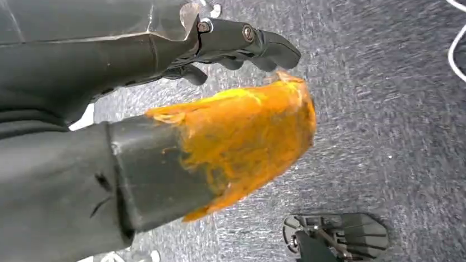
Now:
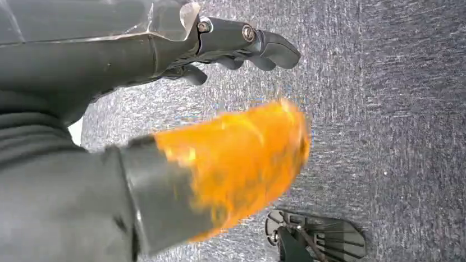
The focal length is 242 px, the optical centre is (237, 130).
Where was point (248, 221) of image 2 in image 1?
[266, 234]
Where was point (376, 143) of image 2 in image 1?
[374, 129]
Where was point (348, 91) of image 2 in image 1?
[337, 85]
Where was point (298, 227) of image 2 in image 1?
[315, 227]
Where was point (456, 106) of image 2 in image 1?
[442, 78]
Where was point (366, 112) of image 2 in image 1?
[358, 101]
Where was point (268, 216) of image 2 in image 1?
[284, 224]
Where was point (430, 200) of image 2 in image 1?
[441, 175]
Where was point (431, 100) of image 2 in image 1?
[416, 77]
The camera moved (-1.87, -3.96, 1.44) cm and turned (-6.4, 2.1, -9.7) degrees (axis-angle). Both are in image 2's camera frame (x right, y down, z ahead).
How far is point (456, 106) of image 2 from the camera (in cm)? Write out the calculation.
In image 1: (442, 78)
Lens distortion: small
With the camera's turn undone = (442, 78) rotated by (6.4, -2.1, 9.7) degrees = (439, 86)
Shift in y = 86 - 106 = -20 px
Pixels from centre = 86 - 130 = -44 px
Depth = (focal length * move down - pixels from centre * move ahead) / shift = (242 * (-3.96) - (-44) * 1.44) / (-20) = (-958.32 - (-63.36)) / (-20) = -894.96 / (-20) = 44.7 cm
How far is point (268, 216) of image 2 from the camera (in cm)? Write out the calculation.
In image 1: (284, 224)
Lens distortion: small
With the camera's turn undone = (284, 224) rotated by (6.4, -2.1, 9.7) degrees = (260, 199)
Shift in y = 199 - 216 = -17 px
Pixels from centre = 199 - 130 = 69 px
Depth = (focal length * move down - pixels from centre * move ahead) / shift = (242 * (-3.96) - 69 * 1.44) / (-17) = (-958.32 - 99.36) / (-17) = -1057.68 / (-17) = 62.2 cm
